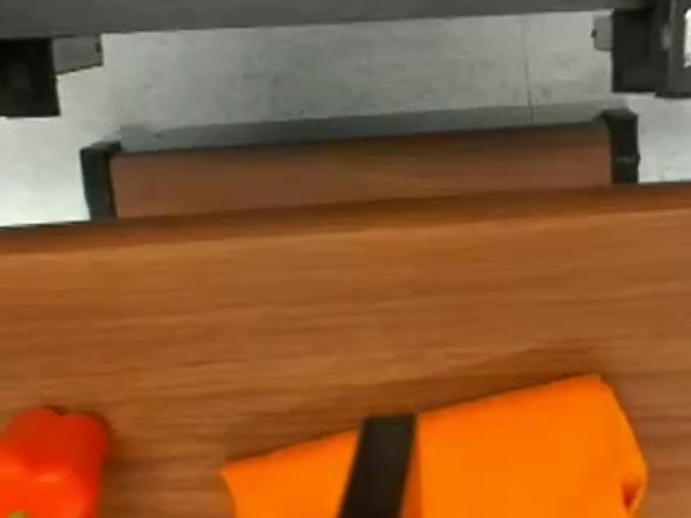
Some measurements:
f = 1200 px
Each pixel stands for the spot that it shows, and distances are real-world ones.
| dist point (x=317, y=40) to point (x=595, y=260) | 749 mm |
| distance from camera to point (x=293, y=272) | 455 mm |
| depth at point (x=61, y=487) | 425 mm |
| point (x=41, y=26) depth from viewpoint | 448 mm |
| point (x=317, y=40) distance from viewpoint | 1155 mm |
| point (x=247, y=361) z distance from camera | 464 mm |
